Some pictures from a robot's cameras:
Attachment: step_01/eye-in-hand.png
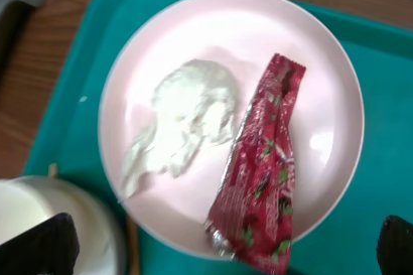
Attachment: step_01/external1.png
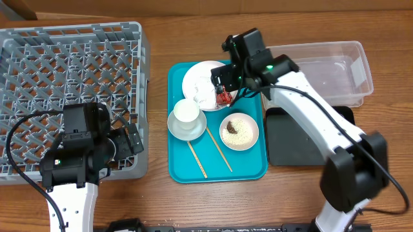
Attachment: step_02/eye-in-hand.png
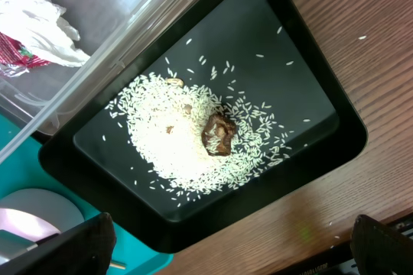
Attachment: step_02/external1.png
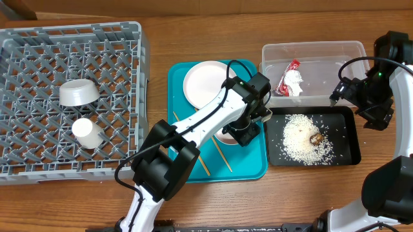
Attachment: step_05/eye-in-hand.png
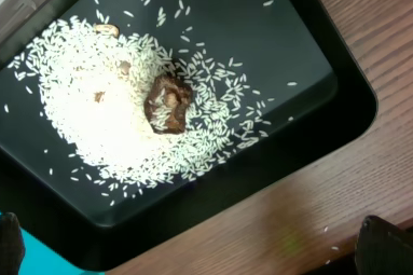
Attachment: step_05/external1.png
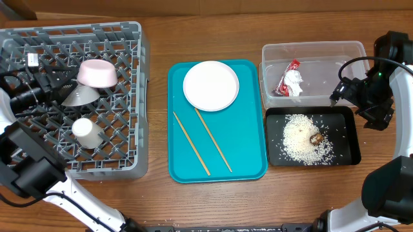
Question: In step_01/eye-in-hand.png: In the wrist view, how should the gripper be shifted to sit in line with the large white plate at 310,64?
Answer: 5.7 cm right, 0.9 cm up.

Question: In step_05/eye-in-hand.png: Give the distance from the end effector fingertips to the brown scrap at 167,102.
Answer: Around 15.0 cm.

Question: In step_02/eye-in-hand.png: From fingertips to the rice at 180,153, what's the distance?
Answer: Around 18.6 cm.

